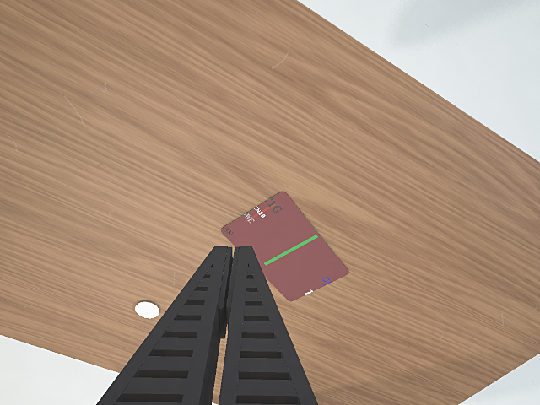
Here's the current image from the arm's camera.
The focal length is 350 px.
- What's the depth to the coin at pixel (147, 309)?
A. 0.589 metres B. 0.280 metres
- B
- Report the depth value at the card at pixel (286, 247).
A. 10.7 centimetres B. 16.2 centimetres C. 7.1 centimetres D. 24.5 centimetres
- D
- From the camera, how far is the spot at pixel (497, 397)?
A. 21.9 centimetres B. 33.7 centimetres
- B
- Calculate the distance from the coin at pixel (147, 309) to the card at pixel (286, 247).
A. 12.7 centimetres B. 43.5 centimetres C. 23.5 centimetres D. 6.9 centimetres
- A
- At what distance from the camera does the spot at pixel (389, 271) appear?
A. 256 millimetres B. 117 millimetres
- A
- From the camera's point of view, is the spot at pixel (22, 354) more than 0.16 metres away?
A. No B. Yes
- B
